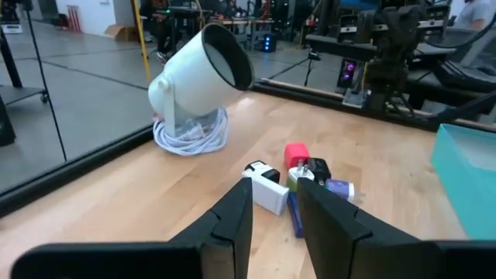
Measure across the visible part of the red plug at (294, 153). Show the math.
Physical size ≈ 3.6 cm
Opposite edges: (284, 157), (306, 150)
Apparent size = √((306 - 284)² + (157 - 150)²) = 23 px
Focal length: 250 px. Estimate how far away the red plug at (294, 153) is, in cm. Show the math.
Distance = focal length × physical size / apparent size = 250 × 3.6 / 23 = 39.1 cm
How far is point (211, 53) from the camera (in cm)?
41.0
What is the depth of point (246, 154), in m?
0.431
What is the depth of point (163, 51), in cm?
480.0
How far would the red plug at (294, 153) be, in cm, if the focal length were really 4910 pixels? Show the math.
Distance = focal length × physical size / apparent size = 4910 × 3.6 / 23 = 768.5 cm
